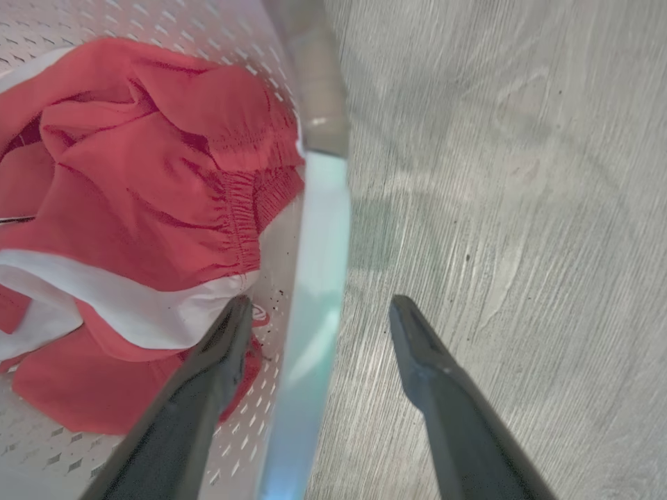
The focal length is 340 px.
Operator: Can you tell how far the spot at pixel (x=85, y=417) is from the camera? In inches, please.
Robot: 6.7in
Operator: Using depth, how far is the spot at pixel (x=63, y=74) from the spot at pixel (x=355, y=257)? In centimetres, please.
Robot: 19.4cm
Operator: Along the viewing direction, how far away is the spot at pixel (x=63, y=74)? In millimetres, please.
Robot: 162mm
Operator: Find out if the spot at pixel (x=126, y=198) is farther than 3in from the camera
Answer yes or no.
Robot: yes
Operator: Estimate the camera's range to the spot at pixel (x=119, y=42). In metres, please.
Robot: 0.160m
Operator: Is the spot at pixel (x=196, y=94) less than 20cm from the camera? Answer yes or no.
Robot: yes
